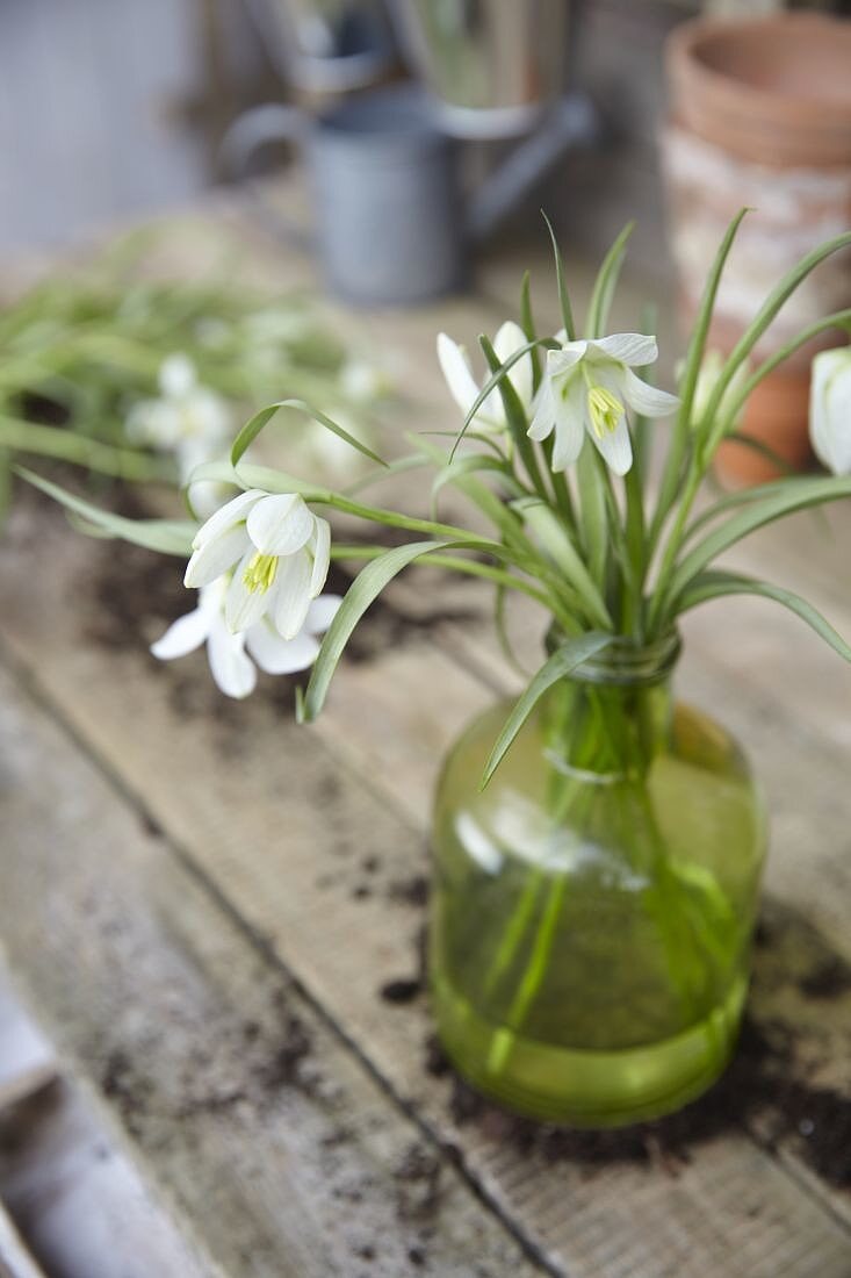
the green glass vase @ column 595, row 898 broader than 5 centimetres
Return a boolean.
true

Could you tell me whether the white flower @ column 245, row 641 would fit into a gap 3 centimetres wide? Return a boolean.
false

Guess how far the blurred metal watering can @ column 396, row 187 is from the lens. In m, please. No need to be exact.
About 1.24 metres.

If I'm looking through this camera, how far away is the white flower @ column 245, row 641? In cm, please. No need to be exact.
Estimated at 65 centimetres.

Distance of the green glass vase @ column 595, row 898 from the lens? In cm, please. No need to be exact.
Around 69 centimetres.

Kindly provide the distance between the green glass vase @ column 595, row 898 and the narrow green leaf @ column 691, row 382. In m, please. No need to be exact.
I'd say 0.18 metres.

